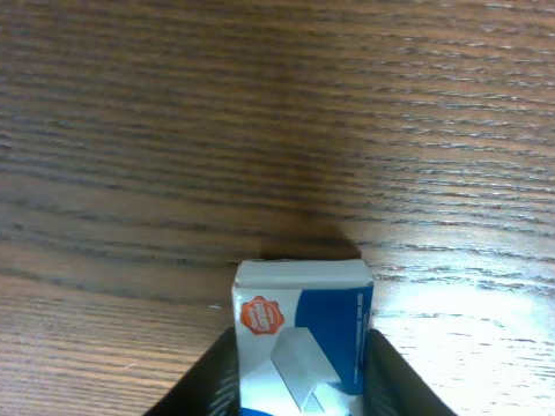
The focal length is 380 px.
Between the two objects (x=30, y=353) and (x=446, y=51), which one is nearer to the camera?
(x=446, y=51)

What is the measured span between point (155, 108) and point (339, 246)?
5.4cm

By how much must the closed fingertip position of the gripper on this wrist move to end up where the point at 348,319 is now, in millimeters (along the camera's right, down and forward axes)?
(8, -12, -19)

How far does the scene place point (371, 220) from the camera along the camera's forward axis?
8.8 cm

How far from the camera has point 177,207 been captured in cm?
9.3

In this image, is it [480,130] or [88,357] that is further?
[88,357]

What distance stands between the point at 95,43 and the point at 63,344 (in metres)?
0.080

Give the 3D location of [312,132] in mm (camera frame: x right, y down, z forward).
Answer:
(8, -17, 84)

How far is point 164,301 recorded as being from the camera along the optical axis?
100 millimetres

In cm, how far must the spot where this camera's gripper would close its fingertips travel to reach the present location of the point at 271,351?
1.8

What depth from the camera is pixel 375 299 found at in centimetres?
9.4

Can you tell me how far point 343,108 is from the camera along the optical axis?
0.270 ft

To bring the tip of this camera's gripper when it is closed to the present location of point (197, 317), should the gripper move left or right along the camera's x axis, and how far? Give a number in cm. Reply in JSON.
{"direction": "left", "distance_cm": 2.8}

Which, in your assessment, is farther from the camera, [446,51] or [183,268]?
[183,268]

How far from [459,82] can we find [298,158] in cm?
3.9

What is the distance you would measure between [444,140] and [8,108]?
0.100 meters

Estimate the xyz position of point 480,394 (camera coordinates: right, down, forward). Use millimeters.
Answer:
(55, 51, 98)

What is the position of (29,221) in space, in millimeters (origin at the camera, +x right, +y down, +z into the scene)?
(-62, 3, 98)

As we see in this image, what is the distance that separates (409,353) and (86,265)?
0.087 meters

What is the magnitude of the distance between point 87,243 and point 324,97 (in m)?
0.069

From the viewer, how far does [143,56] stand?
84 millimetres

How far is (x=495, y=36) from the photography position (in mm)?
75

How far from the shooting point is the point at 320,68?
8.1cm

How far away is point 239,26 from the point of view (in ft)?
0.263
